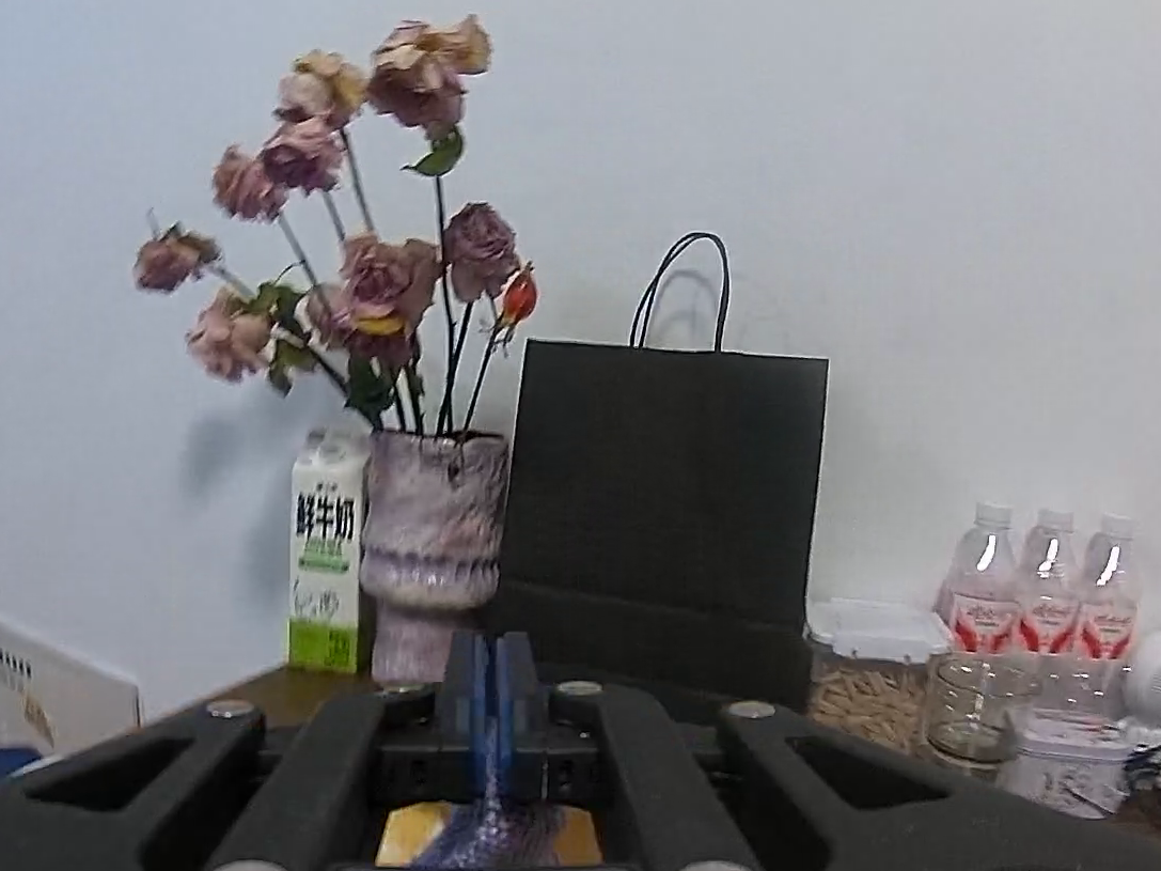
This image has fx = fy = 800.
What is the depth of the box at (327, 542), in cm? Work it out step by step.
Real span ~ 23.6 cm
Endpoints: (323, 669), (331, 430)
Span in the image = sqrt((331 - 323)**2 + (669 - 430)**2) = 239 px
Distance from the camera = focal length * real span / span in the image = 800 * 23.6 / 239 = 79.0 cm
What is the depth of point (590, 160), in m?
0.717
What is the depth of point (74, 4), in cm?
102.9
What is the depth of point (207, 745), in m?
0.079
